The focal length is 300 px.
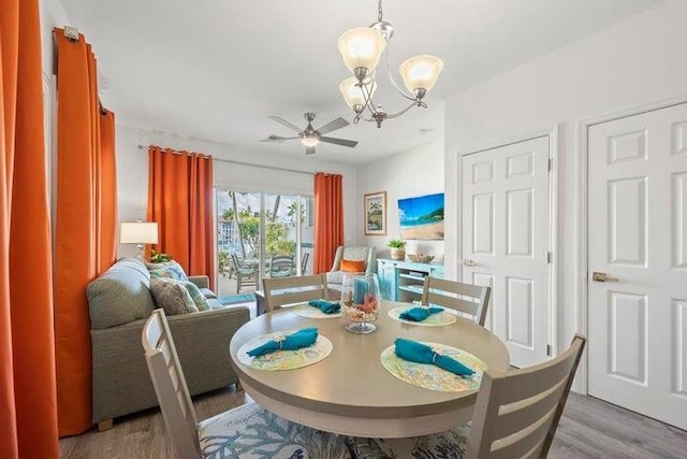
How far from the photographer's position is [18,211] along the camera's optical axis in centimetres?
111

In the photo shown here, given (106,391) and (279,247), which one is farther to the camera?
(279,247)

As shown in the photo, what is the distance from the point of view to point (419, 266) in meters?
4.29

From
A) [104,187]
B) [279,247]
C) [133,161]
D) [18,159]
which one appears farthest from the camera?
[279,247]

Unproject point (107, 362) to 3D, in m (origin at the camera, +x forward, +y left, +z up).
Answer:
(1.79, 1.40, -0.79)

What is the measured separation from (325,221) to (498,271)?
350 cm

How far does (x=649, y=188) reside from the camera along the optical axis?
1898 mm

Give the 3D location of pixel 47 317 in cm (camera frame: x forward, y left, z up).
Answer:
(116, 114, -34)

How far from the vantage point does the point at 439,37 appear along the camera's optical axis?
6.91 feet

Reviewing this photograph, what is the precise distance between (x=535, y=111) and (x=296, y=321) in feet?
8.05

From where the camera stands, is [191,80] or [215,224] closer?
[191,80]

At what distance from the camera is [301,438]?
104cm

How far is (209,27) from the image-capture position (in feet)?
6.66

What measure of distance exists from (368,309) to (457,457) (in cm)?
55

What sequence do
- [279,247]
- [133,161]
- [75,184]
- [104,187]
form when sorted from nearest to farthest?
[75,184]
[104,187]
[133,161]
[279,247]

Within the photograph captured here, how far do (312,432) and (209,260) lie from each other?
3901mm

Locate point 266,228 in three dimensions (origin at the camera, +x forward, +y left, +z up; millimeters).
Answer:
(5312, 1354, 19)

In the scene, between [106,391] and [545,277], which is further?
[545,277]

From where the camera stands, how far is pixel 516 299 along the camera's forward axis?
2.56 m

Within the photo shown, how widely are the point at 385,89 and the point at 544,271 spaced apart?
210 centimetres

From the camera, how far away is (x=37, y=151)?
1140 millimetres

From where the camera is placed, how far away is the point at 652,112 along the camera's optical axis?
6.19 feet

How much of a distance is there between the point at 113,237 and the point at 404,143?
3.87 metres
